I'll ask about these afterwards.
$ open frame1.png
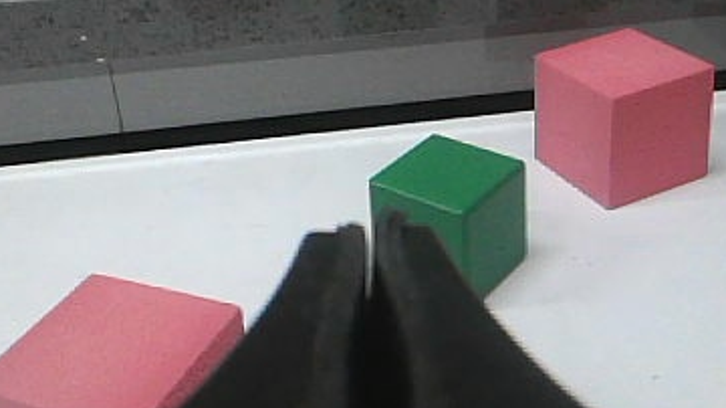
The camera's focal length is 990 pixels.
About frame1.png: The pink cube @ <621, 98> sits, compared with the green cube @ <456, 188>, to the right in the photo.
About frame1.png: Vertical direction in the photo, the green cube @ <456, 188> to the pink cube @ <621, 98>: up.
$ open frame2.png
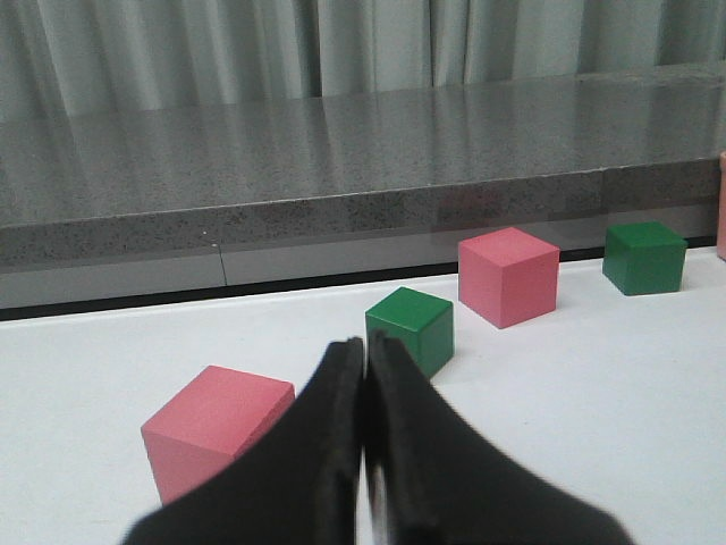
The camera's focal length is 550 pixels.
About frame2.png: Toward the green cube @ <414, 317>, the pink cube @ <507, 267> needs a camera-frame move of 7.9 cm left, 3.5 cm down and 4.3 cm back.
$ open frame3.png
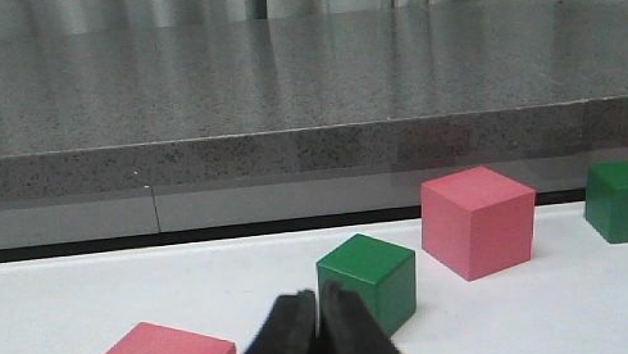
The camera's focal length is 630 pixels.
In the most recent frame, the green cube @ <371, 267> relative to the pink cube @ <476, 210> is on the left.
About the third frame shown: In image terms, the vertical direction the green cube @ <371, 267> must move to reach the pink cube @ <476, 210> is up.
